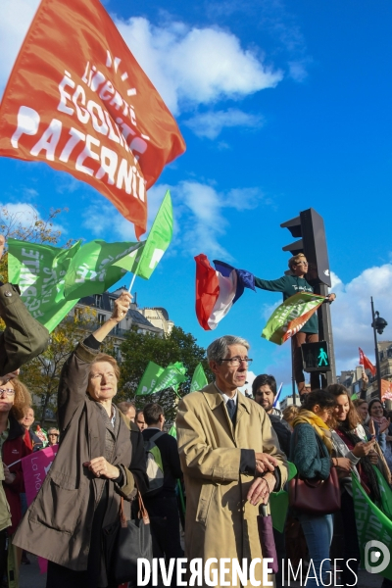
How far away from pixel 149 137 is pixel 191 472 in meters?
2.94

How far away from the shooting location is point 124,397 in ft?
164

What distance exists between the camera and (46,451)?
500cm

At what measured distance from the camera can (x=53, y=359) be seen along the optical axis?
30.9m

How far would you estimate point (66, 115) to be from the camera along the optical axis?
4199 mm

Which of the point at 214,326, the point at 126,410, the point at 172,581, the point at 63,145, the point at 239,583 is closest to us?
the point at 239,583

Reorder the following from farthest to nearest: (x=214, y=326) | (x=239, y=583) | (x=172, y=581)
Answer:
1. (x=214, y=326)
2. (x=172, y=581)
3. (x=239, y=583)

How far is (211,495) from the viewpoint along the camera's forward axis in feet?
10.7

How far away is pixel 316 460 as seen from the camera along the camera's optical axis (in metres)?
4.56

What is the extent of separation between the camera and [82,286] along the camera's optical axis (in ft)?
17.1

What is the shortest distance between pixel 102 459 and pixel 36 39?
2.79 m

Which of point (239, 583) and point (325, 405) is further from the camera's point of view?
point (325, 405)

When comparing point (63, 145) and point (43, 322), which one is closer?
point (63, 145)

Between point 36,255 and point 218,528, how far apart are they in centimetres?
374

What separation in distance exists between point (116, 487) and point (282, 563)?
90.0 inches

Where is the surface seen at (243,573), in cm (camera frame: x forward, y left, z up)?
(312, -25, -145)

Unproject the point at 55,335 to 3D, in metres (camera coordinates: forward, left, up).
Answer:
(20.22, 4.71, -1.40)

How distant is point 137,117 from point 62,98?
934mm

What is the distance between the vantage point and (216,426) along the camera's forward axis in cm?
348

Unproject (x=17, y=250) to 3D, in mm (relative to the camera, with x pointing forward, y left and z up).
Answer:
(6035, 1789, 436)

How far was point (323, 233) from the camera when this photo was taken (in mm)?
8008

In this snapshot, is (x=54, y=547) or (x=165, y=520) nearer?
(x=54, y=547)

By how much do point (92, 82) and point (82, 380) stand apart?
7.76ft
